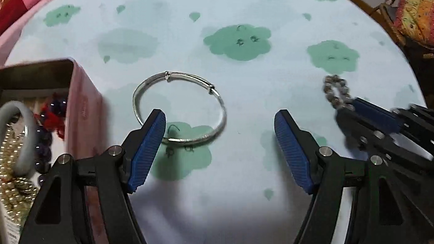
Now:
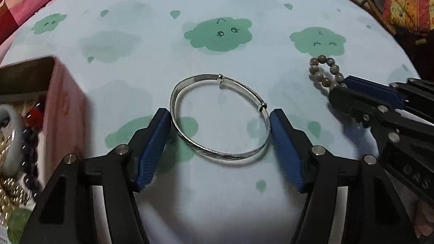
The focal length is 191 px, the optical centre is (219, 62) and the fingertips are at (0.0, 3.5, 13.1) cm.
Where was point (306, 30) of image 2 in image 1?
[322, 43]
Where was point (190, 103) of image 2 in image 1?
[208, 112]
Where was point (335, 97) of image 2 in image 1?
[341, 118]
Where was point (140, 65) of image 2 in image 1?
[158, 69]
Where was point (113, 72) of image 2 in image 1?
[130, 74]
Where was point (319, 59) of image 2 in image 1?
[333, 78]
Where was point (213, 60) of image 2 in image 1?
[233, 69]
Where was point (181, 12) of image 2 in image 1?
[201, 15]
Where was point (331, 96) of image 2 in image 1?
[338, 116]
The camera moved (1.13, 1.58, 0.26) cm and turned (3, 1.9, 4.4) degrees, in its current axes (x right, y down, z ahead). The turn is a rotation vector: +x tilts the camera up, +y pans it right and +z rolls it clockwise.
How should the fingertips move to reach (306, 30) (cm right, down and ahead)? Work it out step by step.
In image 1: (322, 43)
Lens distortion: large, but it mostly cancels out here
With the camera's turn undone = (322, 43) rotated by (-3, -1.9, -4.4) degrees = (312, 46)
Disparity in y = 46 - 30 = 16 px
Pixels from centre = 46 - 62 = -16 px
Depth = (focal length · move down - pixels from centre · move ahead) / disparity = (191 · 1.58 - (-16) · 0.26) / 16 = (301.78 - (-4.16)) / 16 = 305.94 / 16 = 19.1 cm
Right of the camera ≈ 9.5 cm
Down from the camera ≈ -3.5 cm
From the fingertips = (right, down, depth) - fingertips = (9.5, -3.5, 19.1) - (0.0, 3.5, 13.1) = (9.5, -7.0, 6.0) cm
Would closing now pinch that exact spot? no
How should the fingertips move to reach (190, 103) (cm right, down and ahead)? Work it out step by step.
In image 1: (208, 112)
Lens distortion: small
With the camera's turn undone = (208, 112) rotated by (-3, -1.9, -4.4) degrees = (206, 124)
Disparity in y = 124 - 103 = 21 px
Pixels from centre = 124 - 62 = 62 px
Depth = (focal length · move down - pixels from centre · move ahead) / disparity = (191 · 1.58 - 62 · 0.26) / 21 = (301.78 - 16.12) / 21 = 285.66 / 21 = 13.6 cm
Right of the camera = (x - centre x) · depth / focal length = (190 - 219) · 13.6 / 191 = -2.1 cm
Down from the camera = (y - centre y) · depth / focal length = (103 - 62) · 13.6 / 191 = 2.9 cm
From the fingertips = (right, down, depth) - fingertips = (-2.1, 2.9, 13.6) - (0.0, 3.5, 13.1) = (-2.1, -0.6, 0.5) cm
Would closing now pinch that exact spot? maybe
